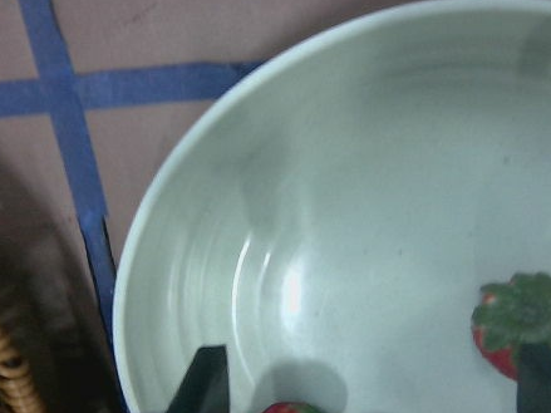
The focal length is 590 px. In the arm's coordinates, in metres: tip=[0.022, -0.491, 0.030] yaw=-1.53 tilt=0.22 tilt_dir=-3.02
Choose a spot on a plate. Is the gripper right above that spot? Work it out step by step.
Plate: at (437, 148)
Where the gripper would land: (367, 306)
Error right in the picture ≈ 0.019 m
Error up in the picture ≈ 0.052 m
Picture right, in the arm's axes = (cos(yaw), sin(yaw)) = (cos(-1.53), sin(-1.53)) = (0.041, -0.999)
Picture up, in the arm's axes = (-sin(yaw), cos(yaw)) = (0.999, 0.041)
Move = error right × picture right + error up × picture up = 0.019 × (0.041, -0.999) + 0.052 × (0.999, 0.041) = (0.053, -0.017) m
Goal = tip + move = (0.022, -0.491) + (0.053, -0.017) = (0.075, -0.508) m
Distance to move = √(0.053² + (-0.017)²) = 0.056 m
Lined up (within 0.02 m)? 0.056 ≥ 0.02, so no
